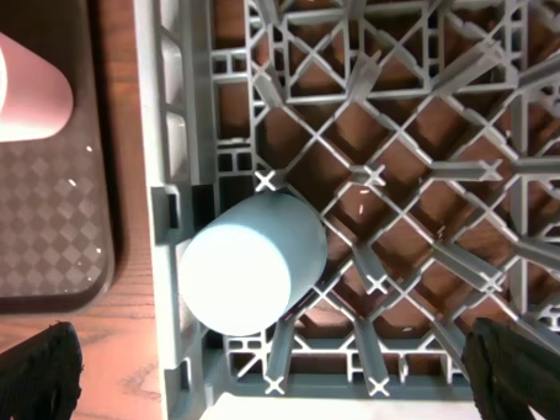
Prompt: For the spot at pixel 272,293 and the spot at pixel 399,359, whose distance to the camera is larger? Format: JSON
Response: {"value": "spot at pixel 399,359"}

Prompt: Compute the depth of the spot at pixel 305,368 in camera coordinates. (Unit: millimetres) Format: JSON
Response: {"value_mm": 291}

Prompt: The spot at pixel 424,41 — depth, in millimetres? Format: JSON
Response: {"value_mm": 256}

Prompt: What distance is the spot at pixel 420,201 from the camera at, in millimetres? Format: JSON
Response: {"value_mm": 278}

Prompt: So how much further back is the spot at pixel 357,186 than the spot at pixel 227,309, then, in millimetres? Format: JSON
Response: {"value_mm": 87}

